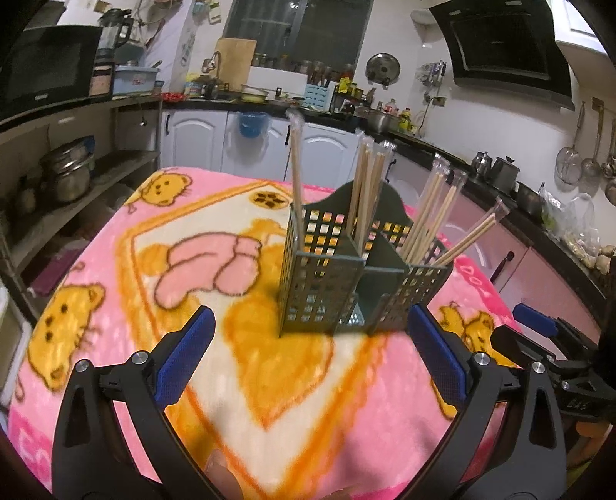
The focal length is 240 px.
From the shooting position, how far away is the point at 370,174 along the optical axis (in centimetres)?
23.1

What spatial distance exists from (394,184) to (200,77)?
1478mm

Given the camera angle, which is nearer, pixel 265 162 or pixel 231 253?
pixel 231 253

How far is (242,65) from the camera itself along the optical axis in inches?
54.84

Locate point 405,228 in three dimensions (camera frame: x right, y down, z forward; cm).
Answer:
(12.2, -2.1, 27.9)

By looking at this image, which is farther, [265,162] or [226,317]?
[265,162]

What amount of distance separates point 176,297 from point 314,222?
18.5cm

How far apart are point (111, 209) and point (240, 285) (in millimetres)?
986

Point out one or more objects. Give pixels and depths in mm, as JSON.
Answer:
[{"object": "blanket", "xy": [115, 246], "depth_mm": 280}]

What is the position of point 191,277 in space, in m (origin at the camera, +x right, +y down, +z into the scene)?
(-0.150, 0.042, 0.279)

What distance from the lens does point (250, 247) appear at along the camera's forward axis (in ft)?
1.187

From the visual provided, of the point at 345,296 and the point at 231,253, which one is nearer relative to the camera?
the point at 345,296

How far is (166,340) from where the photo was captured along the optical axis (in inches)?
2.96

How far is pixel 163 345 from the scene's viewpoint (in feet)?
0.236

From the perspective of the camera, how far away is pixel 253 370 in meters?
0.201

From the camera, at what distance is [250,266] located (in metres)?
0.326

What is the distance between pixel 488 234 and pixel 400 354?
1.562ft

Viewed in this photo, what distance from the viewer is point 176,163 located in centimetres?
127.9
